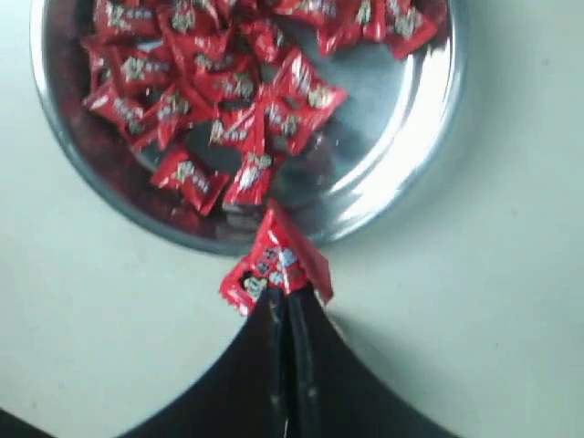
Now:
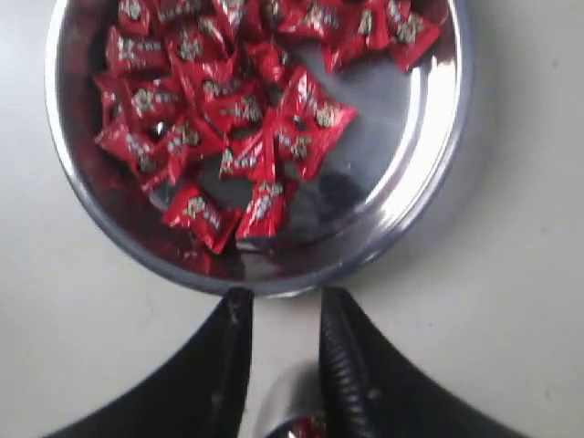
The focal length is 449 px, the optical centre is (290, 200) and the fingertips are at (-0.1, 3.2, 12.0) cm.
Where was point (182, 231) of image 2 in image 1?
[170, 191]
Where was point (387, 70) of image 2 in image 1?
[382, 58]
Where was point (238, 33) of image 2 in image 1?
[233, 10]
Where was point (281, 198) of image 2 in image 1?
[269, 170]
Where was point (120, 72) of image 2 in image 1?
[109, 38]
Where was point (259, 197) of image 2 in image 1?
[247, 168]
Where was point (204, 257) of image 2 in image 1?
[191, 217]
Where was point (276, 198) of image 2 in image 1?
[264, 170]
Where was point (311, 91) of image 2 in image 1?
[304, 74]
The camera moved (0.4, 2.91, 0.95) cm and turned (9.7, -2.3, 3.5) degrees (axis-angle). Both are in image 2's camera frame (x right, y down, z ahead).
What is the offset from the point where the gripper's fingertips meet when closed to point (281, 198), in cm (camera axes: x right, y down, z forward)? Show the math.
Match in image 1: (269, 170)
Lens distortion: small
With the camera's turn undone = (269, 170) rotated by (-9.7, 2.3, -3.5) degrees = (288, 247)
Shift in y = 247 - 198 = 49 px
Pixels from centre = 247 - 200 = 47 px
Depth = (focal length × move down - pixels from centre × move ahead) / shift = (449 × 2.91 - 47 × 0.95) / 49 = (1306.59 - 44.65) / 49 = 1261.94 / 49 = 25.8 cm
Right of the camera = (x - centre x) × depth / focal length = (281 - 290) × 25.8 / 449 = -0.5 cm
Down from the camera = (y - centre y) × depth / focal length = (198 - 200) × 25.8 / 449 = -0.1 cm
Offset = (right, down, depth) - fingertips = (-0.5, -0.1, 25.8) - (-0.1, 3.2, 12.0) = (-0.4, -3.3, 13.8) cm
Between the fingers? no
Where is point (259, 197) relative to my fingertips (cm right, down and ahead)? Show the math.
Match in image 1: (247, 168)
Lens distortion: small
With the camera's turn undone = (247, 168) rotated by (-9.7, 2.3, -3.5) degrees = (266, 246)
Shift in y = 246 - 197 = 49 px
Pixels from centre = 246 - 200 = 46 px
Depth = (focal length × move down - pixels from centre × move ahead) / shift = (449 × 2.91 - 46 × 0.95) / 49 = (1306.59 - 43.7) / 49 = 1262.89 / 49 = 25.8 cm
Right of the camera = (x - centre x) × depth / focal length = (259 - 290) × 25.8 / 449 = -1.8 cm
Down from the camera = (y - centre y) × depth / focal length = (197 - 200) × 25.8 / 449 = -0.2 cm
Offset = (right, down, depth) - fingertips = (-1.8, -0.2, 25.8) - (-0.1, 3.2, 12.0) = (-1.7, -3.4, 13.8) cm
Between the fingers? no
